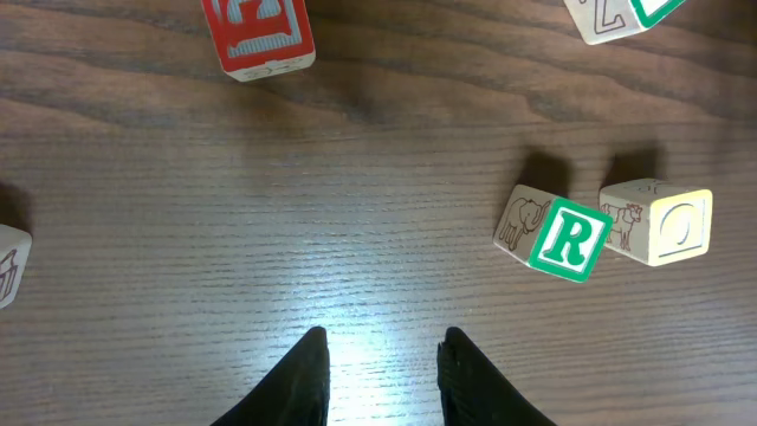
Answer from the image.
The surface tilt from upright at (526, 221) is 1°.
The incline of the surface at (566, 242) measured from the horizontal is 1°.
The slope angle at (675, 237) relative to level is 1°.
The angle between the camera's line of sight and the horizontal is 73°.
